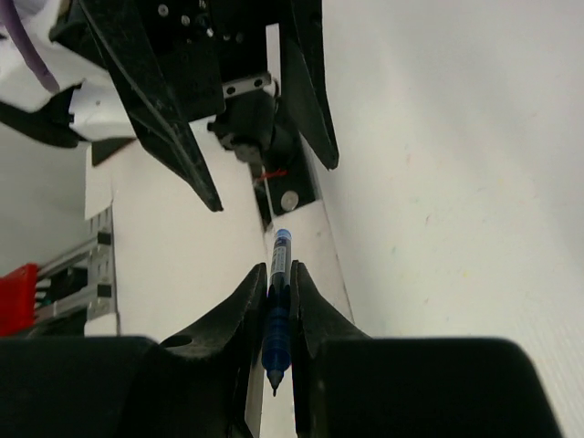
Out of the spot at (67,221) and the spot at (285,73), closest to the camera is the spot at (285,73).
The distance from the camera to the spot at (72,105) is 448mm.
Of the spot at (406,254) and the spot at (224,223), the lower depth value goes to the spot at (406,254).
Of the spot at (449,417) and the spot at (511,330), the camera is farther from the spot at (511,330).
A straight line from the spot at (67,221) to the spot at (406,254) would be 1344mm long.
